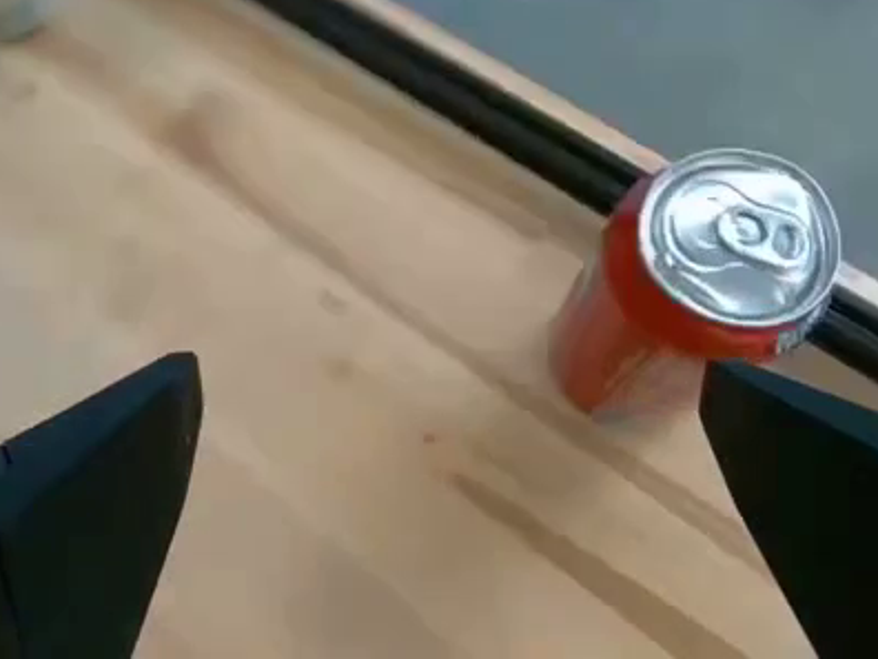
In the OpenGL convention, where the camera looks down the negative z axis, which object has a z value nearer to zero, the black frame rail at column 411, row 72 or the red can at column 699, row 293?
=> The red can.
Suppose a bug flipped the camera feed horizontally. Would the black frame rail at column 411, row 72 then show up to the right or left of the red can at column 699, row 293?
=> Right.
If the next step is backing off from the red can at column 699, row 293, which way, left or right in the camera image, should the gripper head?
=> Left.
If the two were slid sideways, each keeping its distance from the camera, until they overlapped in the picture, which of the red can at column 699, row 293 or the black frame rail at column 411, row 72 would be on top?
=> The red can.
